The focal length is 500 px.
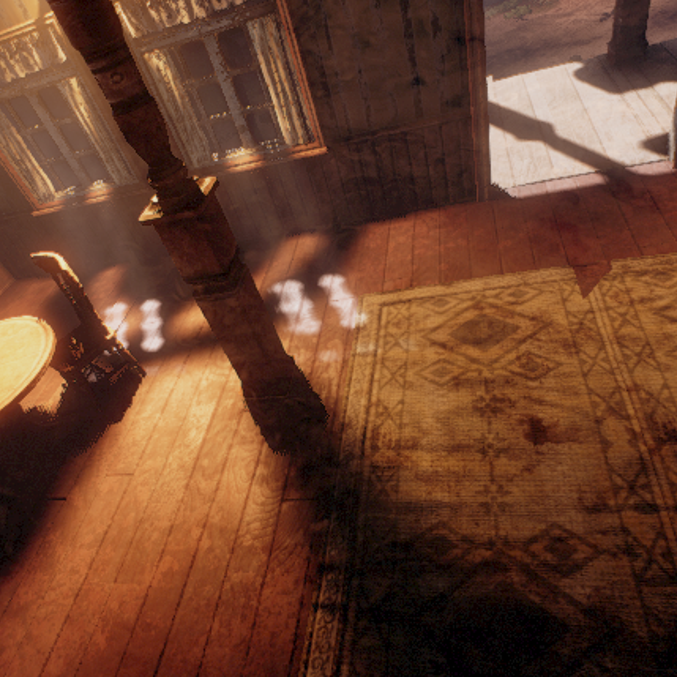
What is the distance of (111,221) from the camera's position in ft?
19.2

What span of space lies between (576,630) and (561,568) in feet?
0.91

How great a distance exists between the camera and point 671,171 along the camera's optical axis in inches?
184

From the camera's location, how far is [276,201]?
543 cm

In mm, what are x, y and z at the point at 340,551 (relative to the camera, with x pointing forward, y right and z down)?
(2759, 4, 1195)

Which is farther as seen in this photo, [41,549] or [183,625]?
[41,549]

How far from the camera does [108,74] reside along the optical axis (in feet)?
7.60

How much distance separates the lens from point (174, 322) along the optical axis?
494cm

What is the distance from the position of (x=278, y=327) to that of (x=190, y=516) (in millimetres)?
1832

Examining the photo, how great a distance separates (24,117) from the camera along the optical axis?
15.0 m

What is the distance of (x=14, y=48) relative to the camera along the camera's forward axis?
4657 millimetres

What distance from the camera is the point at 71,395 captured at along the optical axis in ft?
14.6

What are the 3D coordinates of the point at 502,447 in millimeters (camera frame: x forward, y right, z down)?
(3002, 964, 651)

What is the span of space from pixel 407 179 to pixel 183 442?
3.28m

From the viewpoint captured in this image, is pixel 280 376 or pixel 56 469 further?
pixel 56 469

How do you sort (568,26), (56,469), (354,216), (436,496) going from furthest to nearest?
(568,26)
(354,216)
(56,469)
(436,496)

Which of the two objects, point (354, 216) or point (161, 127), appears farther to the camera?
point (354, 216)

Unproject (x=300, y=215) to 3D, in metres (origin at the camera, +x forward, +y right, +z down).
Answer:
(5.51, -0.42, -1.31)

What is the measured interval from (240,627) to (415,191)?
4.15 m

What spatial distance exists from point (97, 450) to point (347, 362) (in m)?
2.11

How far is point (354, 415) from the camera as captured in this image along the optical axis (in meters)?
3.47

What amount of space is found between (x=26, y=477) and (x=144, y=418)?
1.00 m

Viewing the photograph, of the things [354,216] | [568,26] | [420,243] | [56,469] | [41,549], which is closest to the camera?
[41,549]
